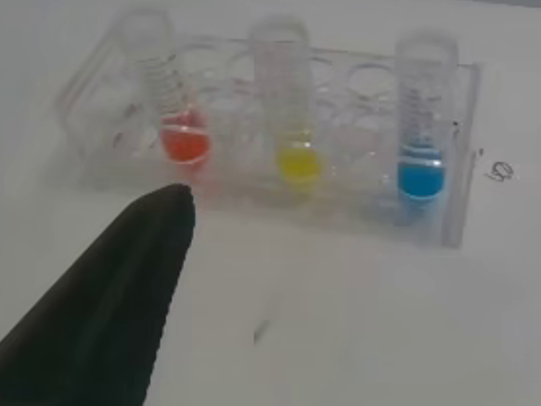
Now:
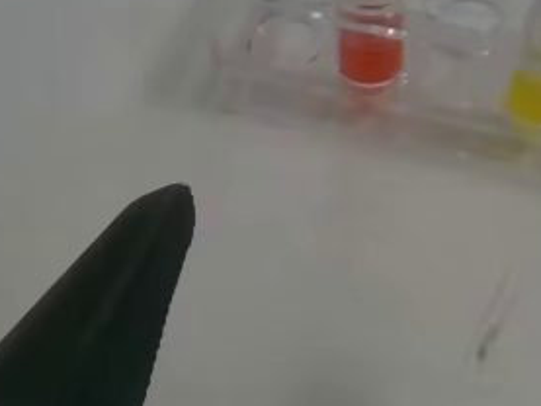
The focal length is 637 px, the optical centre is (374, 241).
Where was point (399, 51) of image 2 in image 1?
[204, 137]
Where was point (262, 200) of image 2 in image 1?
hidden
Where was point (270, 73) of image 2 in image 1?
[129, 159]
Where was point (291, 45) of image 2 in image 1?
[143, 139]
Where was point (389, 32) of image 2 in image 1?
[188, 126]
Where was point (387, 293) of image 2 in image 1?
[195, 305]
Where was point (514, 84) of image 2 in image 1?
[276, 154]
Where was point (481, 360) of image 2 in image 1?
[254, 344]
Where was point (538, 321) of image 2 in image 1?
[298, 315]
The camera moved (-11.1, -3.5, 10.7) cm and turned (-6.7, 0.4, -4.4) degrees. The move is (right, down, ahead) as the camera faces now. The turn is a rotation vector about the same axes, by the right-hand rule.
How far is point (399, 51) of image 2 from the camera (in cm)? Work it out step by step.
Match in image 1: (204, 137)
Lens distortion: small
Corrected for the turn = (204, 137) rotated by (6.7, -0.4, 4.4) degrees = (206, 45)
Disparity in x = 206 - 399 = -193 px
Pixels from centre = 206 - 374 = -168 px
Depth = (focal length × move right - pixels from centre × move ahead) / disparity = (637 × (-11.1) - (-168) × 10.7) / (-193) = (-7070.7 - (-1797.6)) / (-193) = -5273.1 / (-193) = 27.3 cm
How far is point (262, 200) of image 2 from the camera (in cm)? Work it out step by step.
Match in image 1: hidden, so can't triangulate
Estimated depth ≈ 27.8 cm
